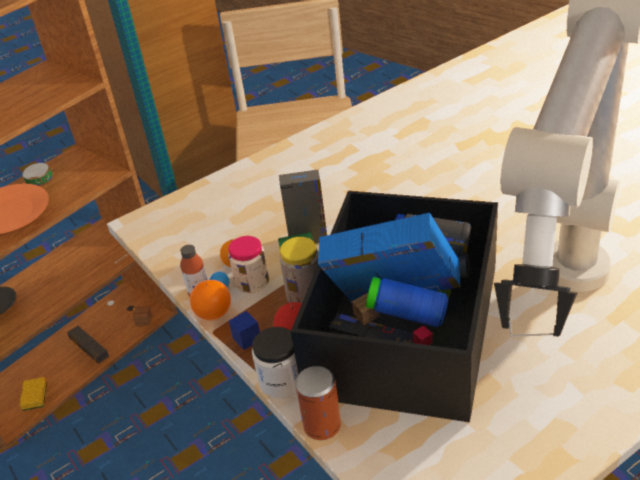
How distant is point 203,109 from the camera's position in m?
3.234

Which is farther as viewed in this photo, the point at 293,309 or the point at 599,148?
the point at 293,309

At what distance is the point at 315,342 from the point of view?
4.478 feet

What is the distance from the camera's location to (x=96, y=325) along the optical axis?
9.621ft

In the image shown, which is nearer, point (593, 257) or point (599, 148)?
point (599, 148)

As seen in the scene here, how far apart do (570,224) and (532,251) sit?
0.403 m

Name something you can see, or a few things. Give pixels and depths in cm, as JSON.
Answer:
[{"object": "can", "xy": [318, 402], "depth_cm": 132.7}]

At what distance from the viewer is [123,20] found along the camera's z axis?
8.940 feet

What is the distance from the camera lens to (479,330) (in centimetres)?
140.2

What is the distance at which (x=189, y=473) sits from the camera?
2.423 m

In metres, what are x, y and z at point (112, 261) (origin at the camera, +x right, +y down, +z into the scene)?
(-0.689, 0.071, 2.708)

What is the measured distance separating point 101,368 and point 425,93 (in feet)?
4.678

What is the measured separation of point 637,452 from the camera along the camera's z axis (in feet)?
7.613

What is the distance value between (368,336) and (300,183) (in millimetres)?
403

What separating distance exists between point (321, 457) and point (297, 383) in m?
0.138

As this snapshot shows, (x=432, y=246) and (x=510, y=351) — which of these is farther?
(x=510, y=351)

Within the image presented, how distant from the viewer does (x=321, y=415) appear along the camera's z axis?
4.423 feet

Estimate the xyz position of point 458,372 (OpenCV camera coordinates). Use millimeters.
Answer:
(224, 214, 1318)
